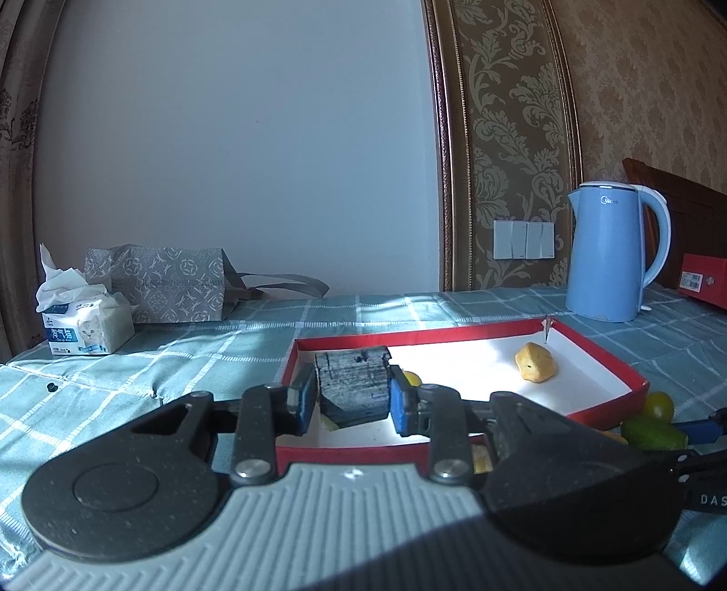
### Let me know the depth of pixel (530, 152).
Approximately 68.9 cm.

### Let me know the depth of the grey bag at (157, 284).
Approximately 49.9 cm.

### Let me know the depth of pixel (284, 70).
Approximately 69.9 cm.

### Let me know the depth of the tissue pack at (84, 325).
Approximately 36.5 cm.

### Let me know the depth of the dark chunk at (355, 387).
Approximately 12.9 cm.

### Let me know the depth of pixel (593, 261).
Approximately 46.2 cm.

